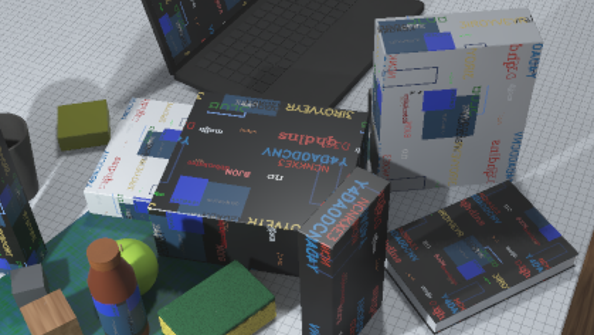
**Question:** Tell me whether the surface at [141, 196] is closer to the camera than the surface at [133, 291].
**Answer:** No.

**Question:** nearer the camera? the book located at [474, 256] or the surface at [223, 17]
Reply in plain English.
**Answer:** The book located at [474, 256], by the look of it.

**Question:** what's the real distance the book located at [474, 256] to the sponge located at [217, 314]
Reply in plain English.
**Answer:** approx 11.2 inches

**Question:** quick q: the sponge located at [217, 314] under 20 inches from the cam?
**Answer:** No.

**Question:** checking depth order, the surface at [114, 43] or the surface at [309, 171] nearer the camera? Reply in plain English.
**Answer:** The surface at [309, 171].

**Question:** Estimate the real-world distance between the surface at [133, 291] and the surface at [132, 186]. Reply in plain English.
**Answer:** Straight line: 7.5 inches.

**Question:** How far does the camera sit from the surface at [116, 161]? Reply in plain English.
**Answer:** Maybe 41.1 inches.

